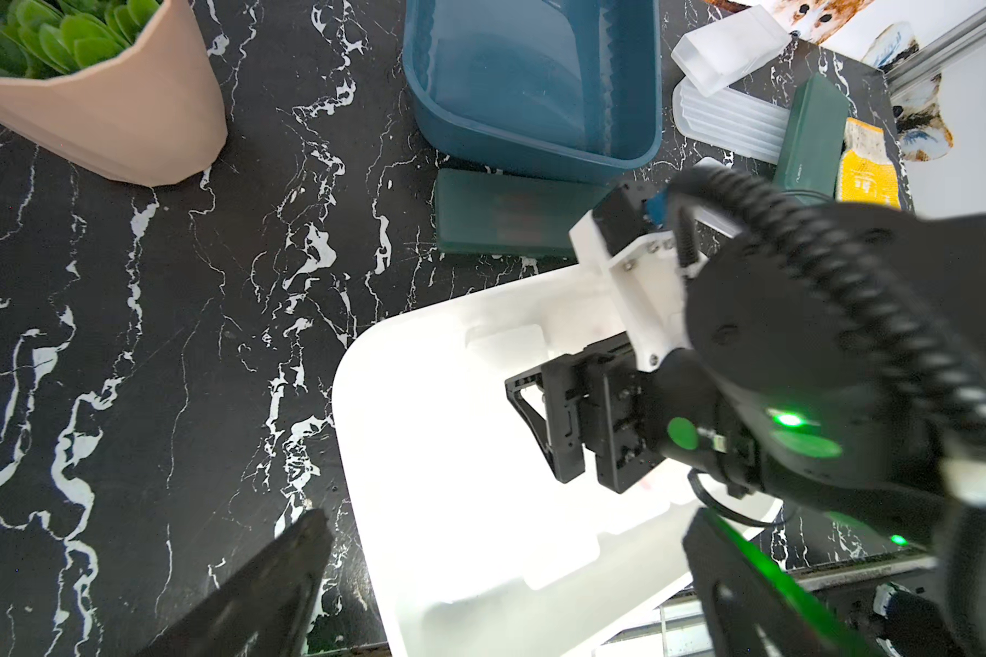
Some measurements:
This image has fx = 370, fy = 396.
| the green case at pixel <503, 215> lateral offset from the gripper axis | 0.008 metres left. |
| fingers to the green case at pixel <503, 215> forward along the approach axis | 0.287 metres. |
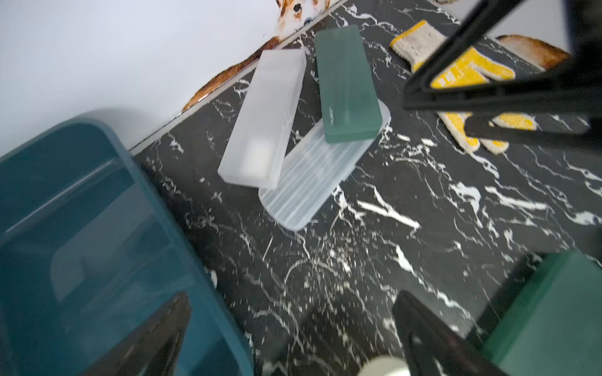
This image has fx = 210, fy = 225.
| the yellow glove lateral offset from the gripper axis | 0.200 metres right. |
| fingers to the yellow glove forward along the approach axis | 0.346 metres. |
